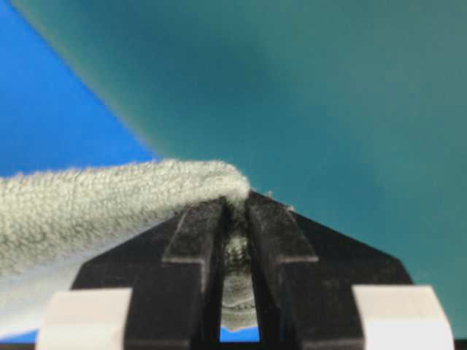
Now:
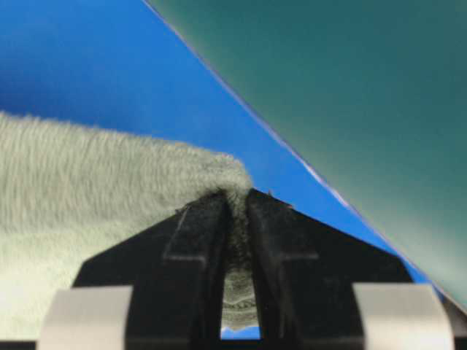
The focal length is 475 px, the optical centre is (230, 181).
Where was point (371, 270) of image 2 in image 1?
on the gripper
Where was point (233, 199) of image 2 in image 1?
moved
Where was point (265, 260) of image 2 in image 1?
on the gripper
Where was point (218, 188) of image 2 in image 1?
moved
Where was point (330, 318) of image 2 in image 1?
on the gripper
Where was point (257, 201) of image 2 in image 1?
on the gripper
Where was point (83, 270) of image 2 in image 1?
on the gripper
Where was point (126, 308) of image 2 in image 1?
on the gripper
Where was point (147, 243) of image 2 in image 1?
on the gripper
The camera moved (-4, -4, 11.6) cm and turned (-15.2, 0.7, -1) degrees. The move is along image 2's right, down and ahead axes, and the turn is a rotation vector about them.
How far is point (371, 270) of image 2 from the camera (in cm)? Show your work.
Match in image 1: it moves with the camera, so can't triangulate
Depth ≈ 8.4 cm
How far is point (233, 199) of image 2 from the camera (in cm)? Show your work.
Match in image 1: it moved, so can't triangulate
Depth ≈ 14.1 cm
